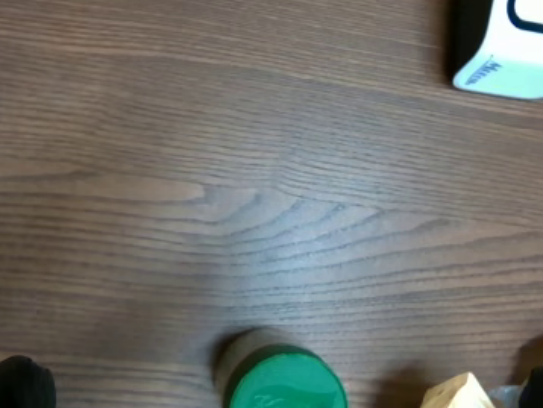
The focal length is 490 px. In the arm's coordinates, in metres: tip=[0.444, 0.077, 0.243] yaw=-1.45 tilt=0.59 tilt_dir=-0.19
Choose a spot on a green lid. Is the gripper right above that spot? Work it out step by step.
Green lid: pixel (287, 402)
Going straight down, the gripper lands at: (205, 298)
Error right in the image ≈ 0.039 m
Error up in the image ≈ -0.049 m
Image right, in the arm's axes = (cos(yaw), sin(yaw)) = (cos(-1.45), sin(-1.45)) = (0.121, -0.993)
Image up, in the arm's axes = (-sin(yaw), cos(yaw)) = (0.993, 0.121)
Move = error right × image right + error up × image up = 0.039 × (0.121, -0.993) + (-0.049) × (0.993, 0.121) = (-0.044, -0.045) m
New position = tip + move = (0.444, 0.077) + (-0.044, -0.045) = (0.400, 0.032) m
Length of the move = √((-0.044)² + (-0.045)²) = 0.063 m
Lined up (within 0.02 m)? 0.063 ≥ 0.02, so no
